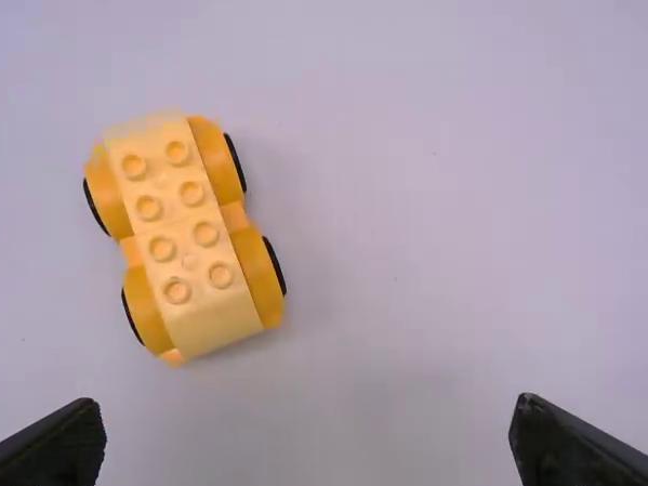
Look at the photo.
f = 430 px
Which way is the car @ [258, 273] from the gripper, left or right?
Left.
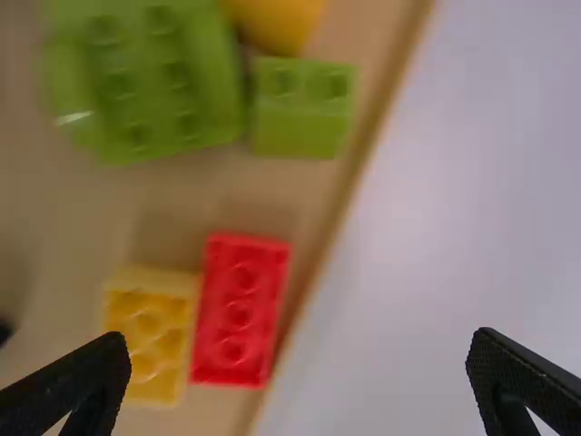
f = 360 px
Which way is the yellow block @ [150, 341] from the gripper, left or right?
Left.
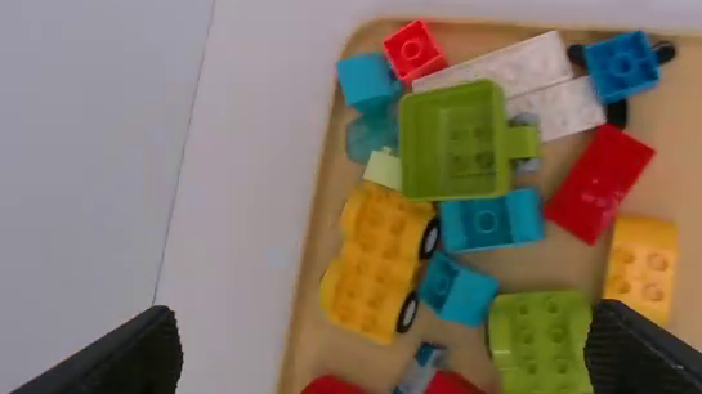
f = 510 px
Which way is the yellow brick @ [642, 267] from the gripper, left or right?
Right.
